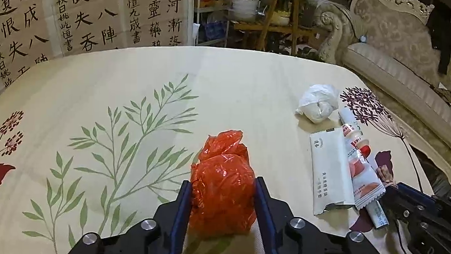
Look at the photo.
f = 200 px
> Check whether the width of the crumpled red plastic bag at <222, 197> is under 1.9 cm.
No.
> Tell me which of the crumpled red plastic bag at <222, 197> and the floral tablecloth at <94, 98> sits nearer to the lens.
The crumpled red plastic bag.
